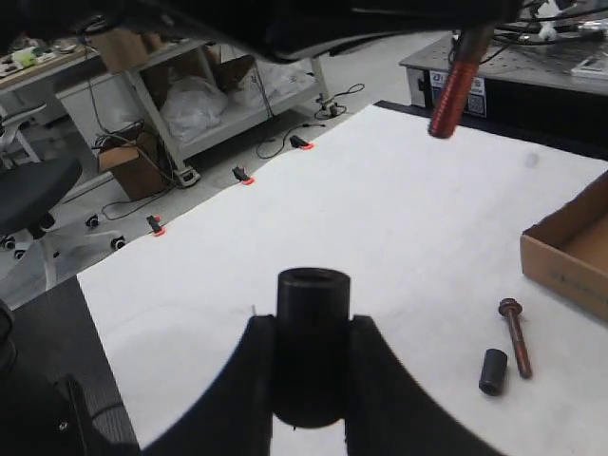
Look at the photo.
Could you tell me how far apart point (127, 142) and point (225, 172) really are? 544 mm
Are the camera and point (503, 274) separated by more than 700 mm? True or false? False
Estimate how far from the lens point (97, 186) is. Close to 2956 mm.
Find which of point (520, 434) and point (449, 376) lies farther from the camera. I think point (449, 376).
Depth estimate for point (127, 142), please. Estimated at 2530 mm.
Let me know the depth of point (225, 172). I'd estimate 2642 mm.
